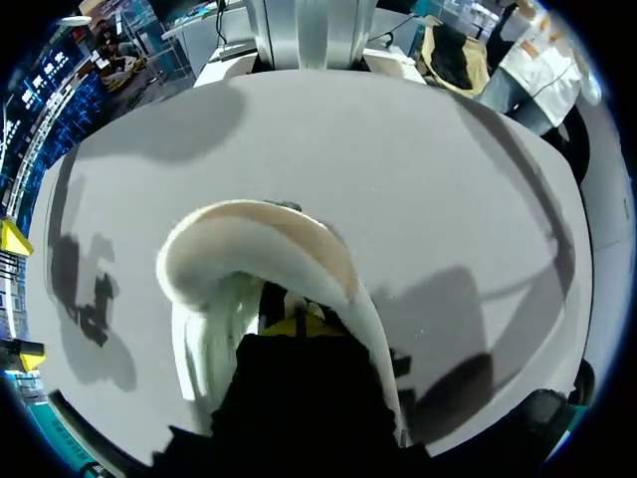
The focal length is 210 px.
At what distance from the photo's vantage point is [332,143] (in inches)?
7.02

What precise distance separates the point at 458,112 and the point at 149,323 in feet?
1.437

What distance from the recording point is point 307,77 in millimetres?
207

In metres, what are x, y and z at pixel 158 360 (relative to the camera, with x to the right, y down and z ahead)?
(-0.138, 0.111, 0.129)

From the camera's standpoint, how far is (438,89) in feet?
0.695

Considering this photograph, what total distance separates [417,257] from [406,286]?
0.082ft

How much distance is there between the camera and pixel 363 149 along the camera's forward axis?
0.581ft

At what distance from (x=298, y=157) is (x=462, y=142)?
0.198 metres

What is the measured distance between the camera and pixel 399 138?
0.182 m

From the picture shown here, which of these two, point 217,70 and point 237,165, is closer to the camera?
point 237,165

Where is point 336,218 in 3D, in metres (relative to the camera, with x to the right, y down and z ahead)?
(0.020, -0.015, 0.160)

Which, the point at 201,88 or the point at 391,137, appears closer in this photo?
the point at 391,137

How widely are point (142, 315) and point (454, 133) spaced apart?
1.268 feet

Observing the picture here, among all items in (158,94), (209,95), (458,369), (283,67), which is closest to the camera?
(458,369)

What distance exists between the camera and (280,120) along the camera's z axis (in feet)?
0.610

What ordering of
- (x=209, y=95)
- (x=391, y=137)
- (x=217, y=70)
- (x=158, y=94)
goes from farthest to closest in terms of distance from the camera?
(x=158, y=94) > (x=217, y=70) > (x=209, y=95) > (x=391, y=137)

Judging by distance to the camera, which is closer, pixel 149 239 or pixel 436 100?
pixel 149 239

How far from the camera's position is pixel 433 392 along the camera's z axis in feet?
0.406

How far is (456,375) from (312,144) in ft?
0.830

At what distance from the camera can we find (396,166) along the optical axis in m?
0.173

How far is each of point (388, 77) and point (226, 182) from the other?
0.253 meters

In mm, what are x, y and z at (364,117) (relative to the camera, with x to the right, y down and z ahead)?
(56, -126, 188)

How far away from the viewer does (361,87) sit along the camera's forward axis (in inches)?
7.98
